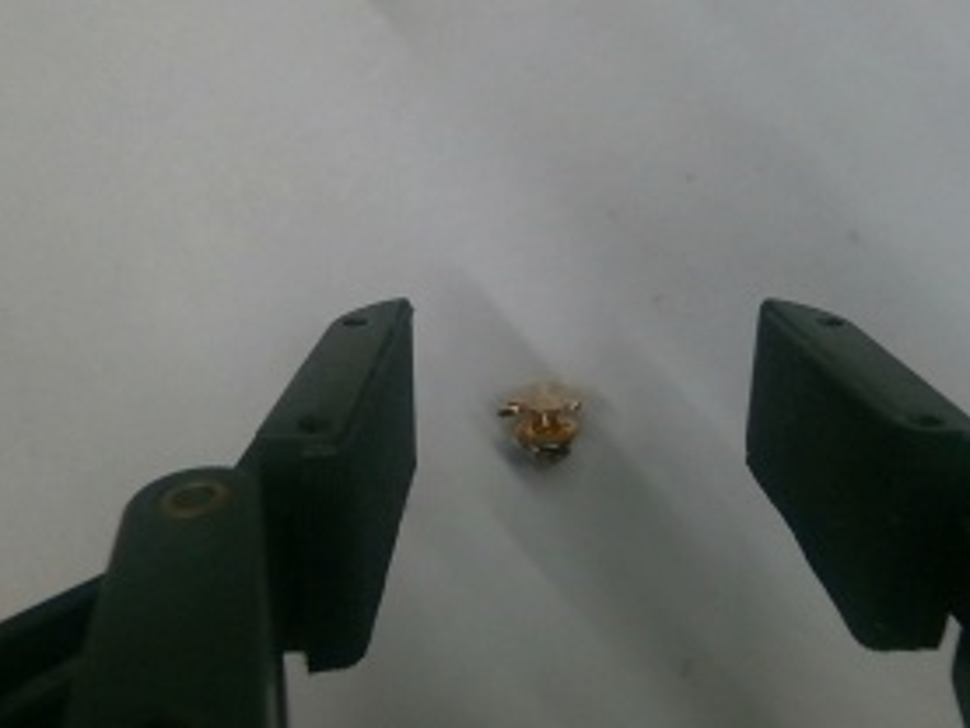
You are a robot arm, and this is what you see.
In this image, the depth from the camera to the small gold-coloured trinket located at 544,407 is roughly 4.9 inches.
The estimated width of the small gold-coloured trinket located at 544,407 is 0.5 inches.
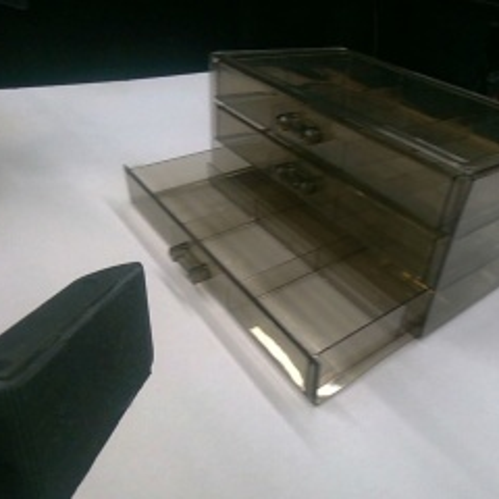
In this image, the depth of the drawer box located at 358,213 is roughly 10.4 inches.
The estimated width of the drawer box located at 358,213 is 9.8 inches.
